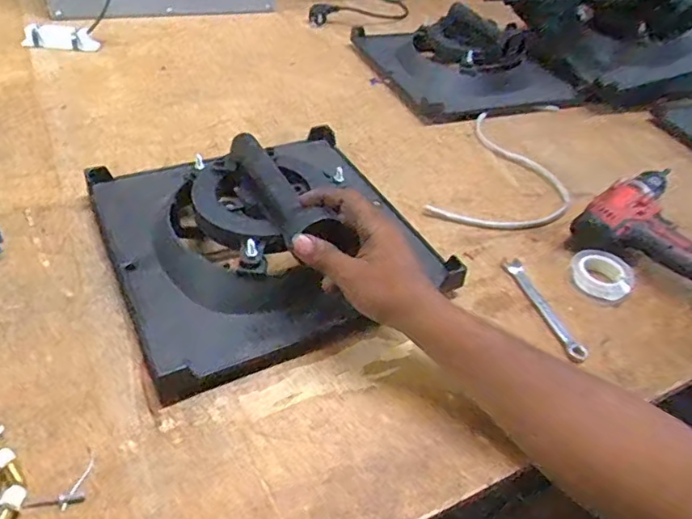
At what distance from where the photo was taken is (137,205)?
0.585 m

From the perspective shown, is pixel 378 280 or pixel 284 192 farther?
pixel 284 192

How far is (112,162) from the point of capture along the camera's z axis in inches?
26.19

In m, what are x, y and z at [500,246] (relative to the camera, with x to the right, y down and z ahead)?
(0.170, -0.015, 0.611)

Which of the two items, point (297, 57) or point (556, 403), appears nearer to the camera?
point (556, 403)

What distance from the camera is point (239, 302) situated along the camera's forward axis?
485mm

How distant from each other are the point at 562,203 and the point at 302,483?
470 millimetres

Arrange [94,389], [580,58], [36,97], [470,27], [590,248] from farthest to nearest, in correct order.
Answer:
[580,58] → [470,27] → [36,97] → [590,248] → [94,389]

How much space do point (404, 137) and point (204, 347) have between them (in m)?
0.444

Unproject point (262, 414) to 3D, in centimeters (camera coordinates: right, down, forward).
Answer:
(-6.6, 12.2, 43.4)

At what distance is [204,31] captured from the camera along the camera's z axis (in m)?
1.009

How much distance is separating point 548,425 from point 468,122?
518 millimetres

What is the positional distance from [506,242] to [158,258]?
1.211 feet

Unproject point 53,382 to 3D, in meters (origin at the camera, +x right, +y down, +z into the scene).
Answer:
(-0.232, 0.098, 0.439)

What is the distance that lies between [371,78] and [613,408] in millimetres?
666

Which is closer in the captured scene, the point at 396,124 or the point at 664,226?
the point at 664,226

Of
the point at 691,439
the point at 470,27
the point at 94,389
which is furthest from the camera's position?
the point at 470,27

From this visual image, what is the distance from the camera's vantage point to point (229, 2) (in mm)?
1052

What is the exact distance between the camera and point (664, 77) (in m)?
0.854

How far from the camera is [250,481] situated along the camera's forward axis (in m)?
0.393

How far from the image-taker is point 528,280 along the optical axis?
1.857ft

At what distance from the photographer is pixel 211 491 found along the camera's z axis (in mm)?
385

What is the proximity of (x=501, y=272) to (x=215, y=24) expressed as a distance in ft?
2.489
